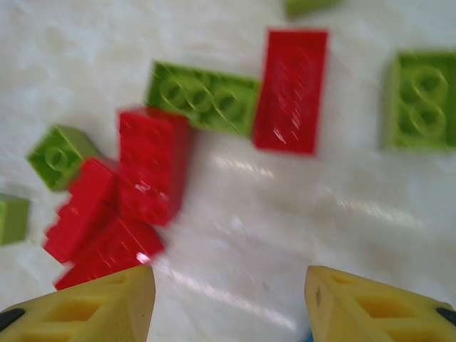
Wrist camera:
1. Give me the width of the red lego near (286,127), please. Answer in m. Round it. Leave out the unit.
0.03
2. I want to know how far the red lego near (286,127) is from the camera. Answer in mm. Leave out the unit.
143
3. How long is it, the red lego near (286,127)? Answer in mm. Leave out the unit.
62
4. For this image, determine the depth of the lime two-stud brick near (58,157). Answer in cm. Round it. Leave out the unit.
18
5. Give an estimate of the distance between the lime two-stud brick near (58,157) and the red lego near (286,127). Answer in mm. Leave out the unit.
143
